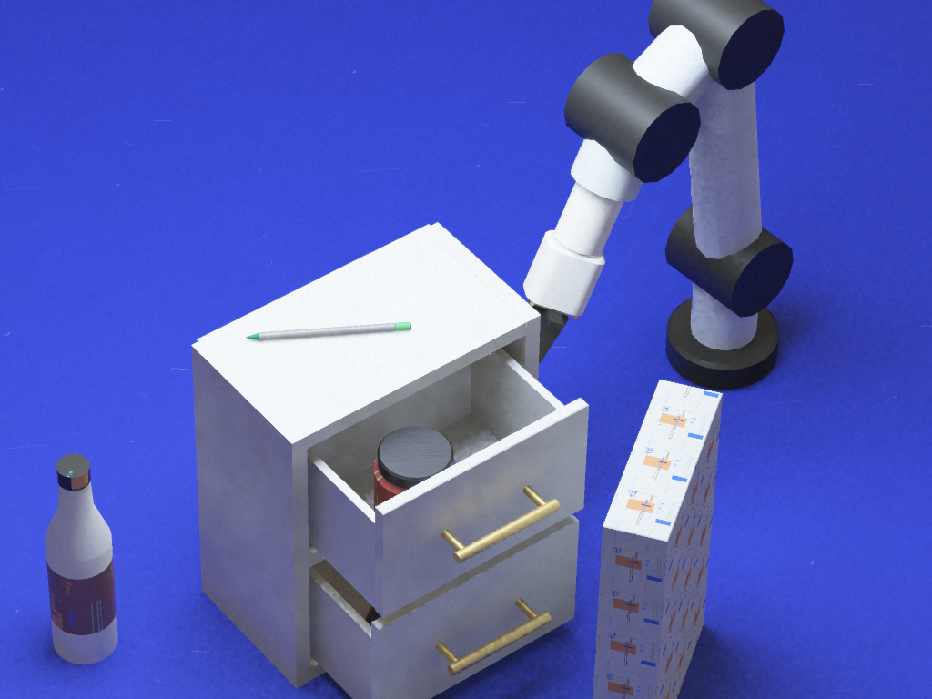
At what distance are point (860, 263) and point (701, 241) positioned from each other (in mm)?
292

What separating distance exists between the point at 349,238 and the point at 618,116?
1.870 feet

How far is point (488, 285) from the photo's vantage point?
3732 millimetres

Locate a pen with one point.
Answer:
(331, 331)

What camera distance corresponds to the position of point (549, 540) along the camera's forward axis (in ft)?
12.293

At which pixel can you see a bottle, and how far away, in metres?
(80, 569), 3.734 metres

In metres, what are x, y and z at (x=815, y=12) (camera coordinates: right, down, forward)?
(0.381, -0.367, 4.520)

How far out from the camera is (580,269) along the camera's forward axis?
3.827 metres

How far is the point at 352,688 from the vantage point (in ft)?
12.359

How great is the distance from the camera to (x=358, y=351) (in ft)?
12.034

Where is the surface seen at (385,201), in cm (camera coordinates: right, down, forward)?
(-8.3, -15.3, 428.7)

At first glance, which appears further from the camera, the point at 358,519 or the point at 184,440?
the point at 184,440

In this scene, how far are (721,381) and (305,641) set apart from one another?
55.7 centimetres

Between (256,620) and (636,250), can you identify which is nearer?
(256,620)

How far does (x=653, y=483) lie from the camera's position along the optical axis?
3.579 m

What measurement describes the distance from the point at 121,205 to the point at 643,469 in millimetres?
890

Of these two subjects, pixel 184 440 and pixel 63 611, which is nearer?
pixel 63 611

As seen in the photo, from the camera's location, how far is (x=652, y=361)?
13.525 ft

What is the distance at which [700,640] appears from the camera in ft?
12.652
